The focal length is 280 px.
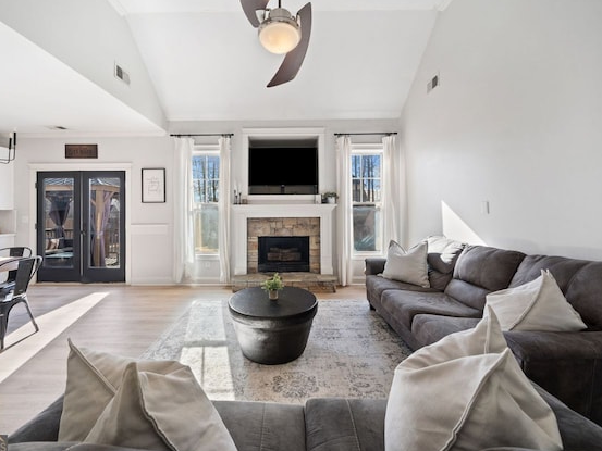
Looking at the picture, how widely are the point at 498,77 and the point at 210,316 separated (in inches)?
158

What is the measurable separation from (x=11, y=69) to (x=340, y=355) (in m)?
4.23

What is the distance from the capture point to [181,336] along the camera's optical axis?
2879 millimetres

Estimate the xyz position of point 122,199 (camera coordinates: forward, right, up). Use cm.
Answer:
(495, -322, 47)

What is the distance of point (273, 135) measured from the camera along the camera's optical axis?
5.05 metres

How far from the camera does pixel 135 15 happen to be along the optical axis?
3.64m

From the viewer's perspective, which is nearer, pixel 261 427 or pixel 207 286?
pixel 261 427

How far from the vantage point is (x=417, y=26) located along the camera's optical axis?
13.1 feet

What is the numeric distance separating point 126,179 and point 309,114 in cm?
346

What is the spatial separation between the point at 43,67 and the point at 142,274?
3.31m

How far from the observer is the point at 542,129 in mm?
2451

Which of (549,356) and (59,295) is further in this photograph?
(59,295)

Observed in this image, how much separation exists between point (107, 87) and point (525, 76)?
4340 millimetres

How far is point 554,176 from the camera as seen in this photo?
7.79ft

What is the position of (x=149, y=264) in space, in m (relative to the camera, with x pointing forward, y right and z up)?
(4.94, -2.72, -0.70)

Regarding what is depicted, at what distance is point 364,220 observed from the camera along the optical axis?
525 centimetres

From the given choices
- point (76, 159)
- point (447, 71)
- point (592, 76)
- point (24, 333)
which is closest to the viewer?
point (592, 76)

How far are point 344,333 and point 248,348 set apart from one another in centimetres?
111

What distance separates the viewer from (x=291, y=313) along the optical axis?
226 cm

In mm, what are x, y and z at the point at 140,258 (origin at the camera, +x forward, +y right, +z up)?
(4930, -2868, -586)

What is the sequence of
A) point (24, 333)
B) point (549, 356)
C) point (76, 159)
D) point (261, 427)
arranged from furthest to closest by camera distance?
1. point (76, 159)
2. point (24, 333)
3. point (549, 356)
4. point (261, 427)

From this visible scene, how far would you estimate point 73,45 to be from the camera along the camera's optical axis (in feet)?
9.06
